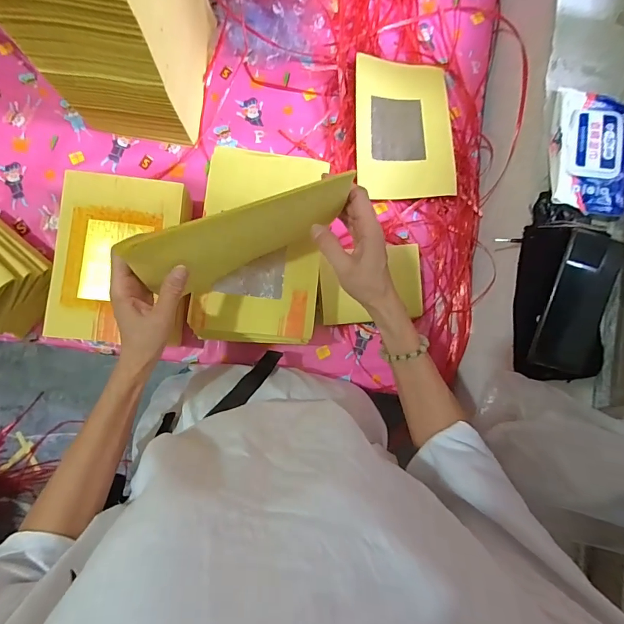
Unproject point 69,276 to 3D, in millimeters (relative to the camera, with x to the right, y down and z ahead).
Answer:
(-329, -47, 492)

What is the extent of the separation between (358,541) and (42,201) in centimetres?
65.0

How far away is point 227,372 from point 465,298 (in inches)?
15.29

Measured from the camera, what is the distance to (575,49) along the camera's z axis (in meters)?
0.555

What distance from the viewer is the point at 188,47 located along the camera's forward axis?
0.533m

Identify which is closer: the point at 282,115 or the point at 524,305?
the point at 524,305

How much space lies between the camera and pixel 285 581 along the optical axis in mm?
190

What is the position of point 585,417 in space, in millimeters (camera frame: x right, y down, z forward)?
(258, 100, 391)

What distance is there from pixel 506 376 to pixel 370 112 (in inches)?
17.62

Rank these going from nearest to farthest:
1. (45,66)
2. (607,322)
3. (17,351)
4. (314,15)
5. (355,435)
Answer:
(355,435)
(45,66)
(607,322)
(314,15)
(17,351)

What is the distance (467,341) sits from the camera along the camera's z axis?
25.17 inches

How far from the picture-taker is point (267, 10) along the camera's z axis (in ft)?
1.956

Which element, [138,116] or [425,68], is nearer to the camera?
[138,116]

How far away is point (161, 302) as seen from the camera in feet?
1.202

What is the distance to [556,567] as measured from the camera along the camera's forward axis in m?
0.279

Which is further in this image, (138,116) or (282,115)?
(282,115)

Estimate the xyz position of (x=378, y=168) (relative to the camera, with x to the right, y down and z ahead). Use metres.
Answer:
(0.104, -0.231, 0.628)

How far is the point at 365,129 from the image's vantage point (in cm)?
62.7

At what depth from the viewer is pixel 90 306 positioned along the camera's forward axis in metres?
0.495

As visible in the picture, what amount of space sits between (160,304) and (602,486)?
1.437 feet

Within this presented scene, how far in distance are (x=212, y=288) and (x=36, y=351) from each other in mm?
1128

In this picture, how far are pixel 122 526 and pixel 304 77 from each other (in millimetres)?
676

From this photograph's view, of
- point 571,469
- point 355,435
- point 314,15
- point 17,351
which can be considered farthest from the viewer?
point 17,351
